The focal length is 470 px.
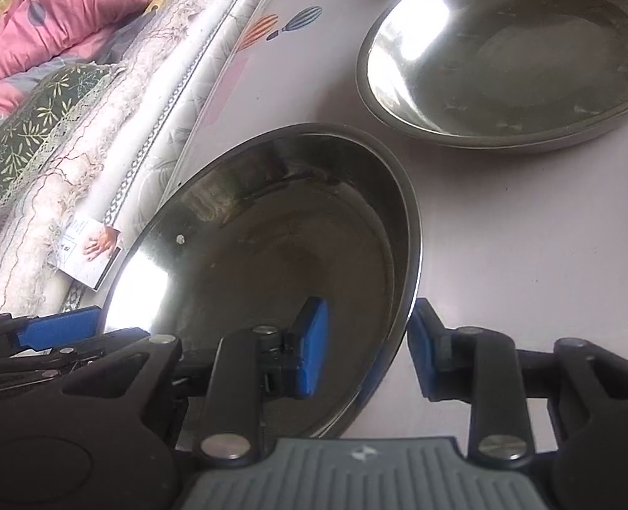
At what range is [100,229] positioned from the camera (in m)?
0.406

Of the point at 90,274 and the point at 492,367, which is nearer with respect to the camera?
the point at 492,367

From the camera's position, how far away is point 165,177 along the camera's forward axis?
0.519 metres

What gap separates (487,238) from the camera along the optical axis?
0.619 ft

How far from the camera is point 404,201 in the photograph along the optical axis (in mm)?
156

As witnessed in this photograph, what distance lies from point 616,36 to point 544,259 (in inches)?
5.42

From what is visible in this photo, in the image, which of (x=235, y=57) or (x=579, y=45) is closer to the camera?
(x=579, y=45)

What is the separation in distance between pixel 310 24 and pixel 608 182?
0.327 meters

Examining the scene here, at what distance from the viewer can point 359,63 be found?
250 millimetres

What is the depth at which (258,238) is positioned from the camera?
0.724 ft

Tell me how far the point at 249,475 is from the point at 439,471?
0.024m

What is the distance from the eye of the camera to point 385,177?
171 millimetres

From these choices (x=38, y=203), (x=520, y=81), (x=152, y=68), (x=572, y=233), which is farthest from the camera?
(x=152, y=68)

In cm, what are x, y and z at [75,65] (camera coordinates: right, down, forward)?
(-30.9, -22.7, 50.7)

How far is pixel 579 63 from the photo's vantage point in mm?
201

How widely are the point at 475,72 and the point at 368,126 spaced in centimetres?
7.2

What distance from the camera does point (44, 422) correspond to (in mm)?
60

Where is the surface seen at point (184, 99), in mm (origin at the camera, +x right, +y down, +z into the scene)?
(-168, -194, 563)

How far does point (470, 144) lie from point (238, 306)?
12.2 centimetres

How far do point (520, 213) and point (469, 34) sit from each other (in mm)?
140

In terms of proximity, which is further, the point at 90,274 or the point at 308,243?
the point at 90,274

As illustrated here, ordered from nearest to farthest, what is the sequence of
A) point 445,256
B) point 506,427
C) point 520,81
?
point 506,427 < point 445,256 < point 520,81

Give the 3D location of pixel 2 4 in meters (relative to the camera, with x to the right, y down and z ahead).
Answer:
(-0.853, -0.619, 0.916)
